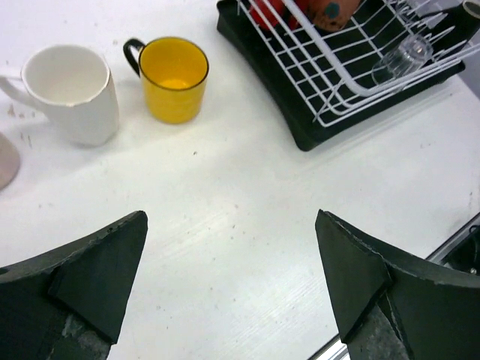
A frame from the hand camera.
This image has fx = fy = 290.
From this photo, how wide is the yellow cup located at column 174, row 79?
3.1 in.

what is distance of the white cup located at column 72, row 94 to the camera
13.6 in.

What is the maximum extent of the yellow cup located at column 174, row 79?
4.5 in.

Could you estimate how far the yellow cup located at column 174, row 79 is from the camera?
17.3 in.

